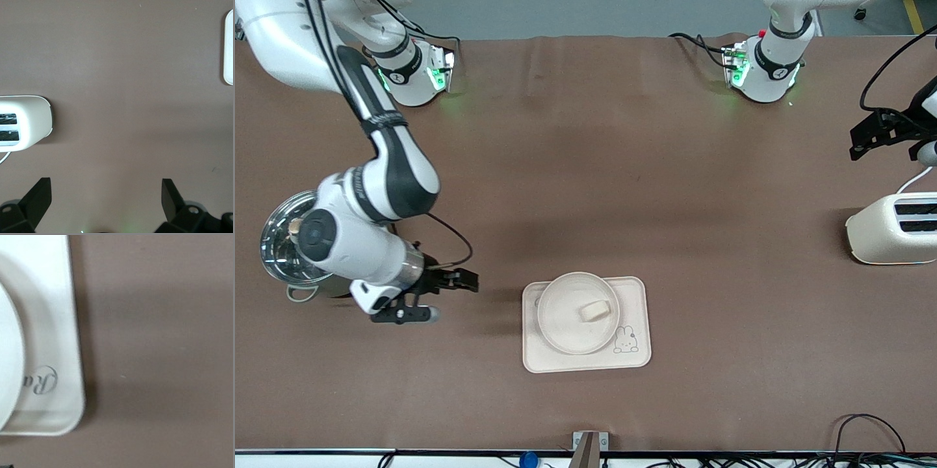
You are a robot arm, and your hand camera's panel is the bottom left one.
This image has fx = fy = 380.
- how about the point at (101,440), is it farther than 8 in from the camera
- yes
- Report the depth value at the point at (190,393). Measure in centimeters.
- 32.1 cm
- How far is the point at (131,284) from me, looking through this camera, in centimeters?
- 32.2 cm
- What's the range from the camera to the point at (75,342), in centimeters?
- 34.5 cm
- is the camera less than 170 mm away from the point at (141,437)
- no
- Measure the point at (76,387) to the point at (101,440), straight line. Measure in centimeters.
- 5.4 cm
